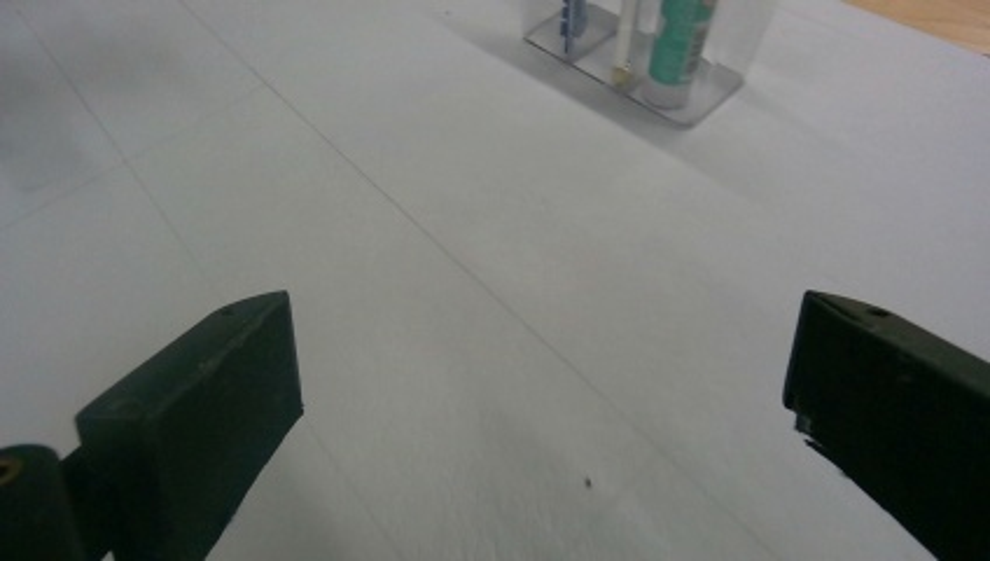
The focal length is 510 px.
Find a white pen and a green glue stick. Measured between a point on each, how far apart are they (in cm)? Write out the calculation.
White pen: pixel (619, 52), depth ~ 26.6 cm
Green glue stick: pixel (664, 94), depth ~ 26.5 cm
Offset across the image ~ 3.2 cm
Depth offset = 26.6 - 26.5 = 0.1 cm
Total distance = sqrt(offset across the image**2 + depth offset**2) = sqrt(3.2**2 + 0.1**2) = 3.2 cm
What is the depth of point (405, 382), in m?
0.207
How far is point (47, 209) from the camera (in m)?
0.273
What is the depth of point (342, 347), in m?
0.217
